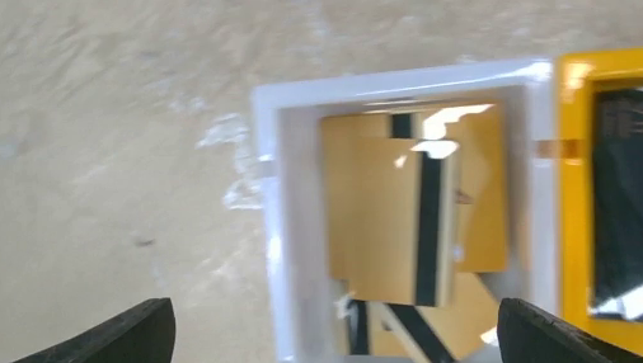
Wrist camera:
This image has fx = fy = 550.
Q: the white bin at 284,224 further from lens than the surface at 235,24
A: No.
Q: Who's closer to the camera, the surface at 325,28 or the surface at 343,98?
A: The surface at 343,98.
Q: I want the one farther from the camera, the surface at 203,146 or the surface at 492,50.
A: The surface at 203,146.
